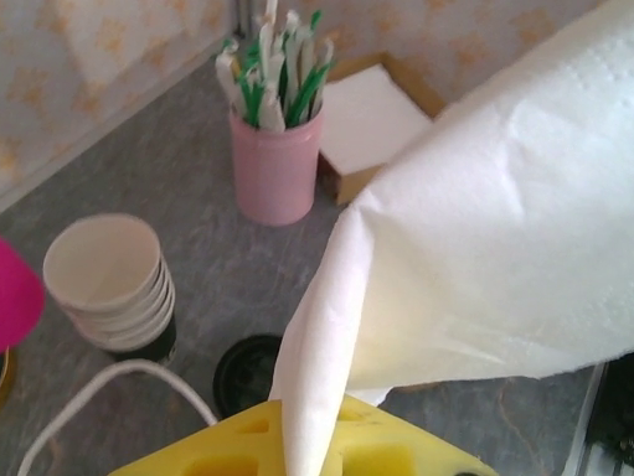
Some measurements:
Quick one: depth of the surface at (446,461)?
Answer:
6.6 centimetres
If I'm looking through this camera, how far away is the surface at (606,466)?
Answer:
48.8 centimetres
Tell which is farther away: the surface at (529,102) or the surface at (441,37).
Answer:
the surface at (441,37)
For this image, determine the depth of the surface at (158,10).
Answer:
73.7 centimetres
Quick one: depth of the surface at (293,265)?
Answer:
59.6 centimetres
